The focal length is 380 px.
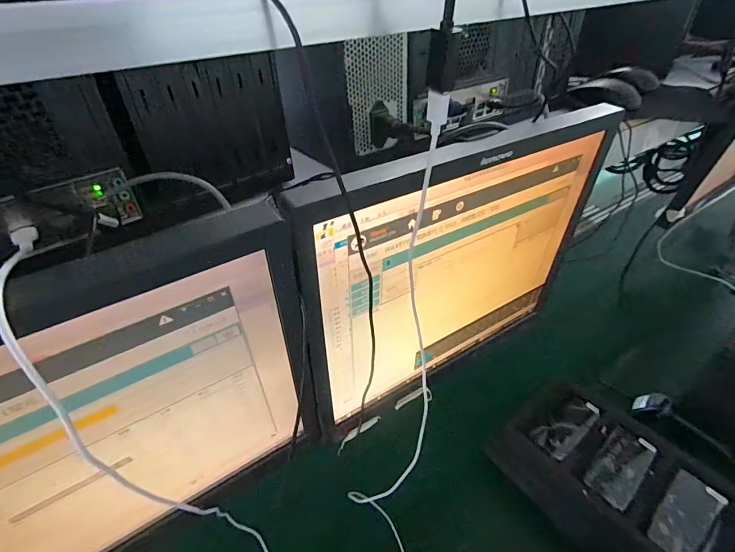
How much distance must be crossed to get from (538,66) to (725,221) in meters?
1.14

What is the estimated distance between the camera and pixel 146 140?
302mm

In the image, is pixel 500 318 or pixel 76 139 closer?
pixel 76 139

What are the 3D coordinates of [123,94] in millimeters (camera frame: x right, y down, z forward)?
(-178, -132, 279)

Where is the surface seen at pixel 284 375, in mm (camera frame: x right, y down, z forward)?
(-73, 87, 335)

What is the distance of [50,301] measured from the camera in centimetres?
18.5

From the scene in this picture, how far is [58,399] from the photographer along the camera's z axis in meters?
0.19

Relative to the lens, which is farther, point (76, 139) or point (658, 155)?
point (658, 155)

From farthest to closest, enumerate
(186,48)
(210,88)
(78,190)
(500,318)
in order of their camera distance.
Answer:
(500,318)
(210,88)
(78,190)
(186,48)

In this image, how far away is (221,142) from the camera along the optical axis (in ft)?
1.12

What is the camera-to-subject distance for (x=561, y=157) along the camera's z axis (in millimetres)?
384

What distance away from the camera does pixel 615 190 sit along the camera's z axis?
33.00 inches

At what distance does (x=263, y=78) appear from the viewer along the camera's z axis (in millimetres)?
346

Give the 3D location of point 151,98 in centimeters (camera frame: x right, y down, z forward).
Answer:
(-16.5, -13.6, 29.3)

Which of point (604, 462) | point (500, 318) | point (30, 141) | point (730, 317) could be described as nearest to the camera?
point (30, 141)

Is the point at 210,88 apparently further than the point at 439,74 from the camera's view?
No

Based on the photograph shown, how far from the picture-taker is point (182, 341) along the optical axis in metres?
0.24

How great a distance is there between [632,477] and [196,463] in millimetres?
732

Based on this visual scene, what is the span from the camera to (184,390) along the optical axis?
0.28m

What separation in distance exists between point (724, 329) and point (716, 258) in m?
0.59

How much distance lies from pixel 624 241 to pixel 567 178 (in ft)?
2.04

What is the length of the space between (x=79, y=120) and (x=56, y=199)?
0.06 meters

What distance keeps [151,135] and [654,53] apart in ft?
2.80
